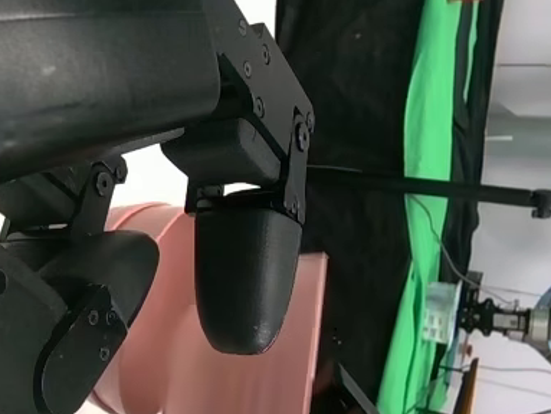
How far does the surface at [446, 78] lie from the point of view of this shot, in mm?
roughly 910 mm
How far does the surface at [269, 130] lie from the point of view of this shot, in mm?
roughly 122 mm
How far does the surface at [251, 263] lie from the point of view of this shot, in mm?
roughly 132 mm
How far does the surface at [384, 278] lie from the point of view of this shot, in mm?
roughly 942 mm
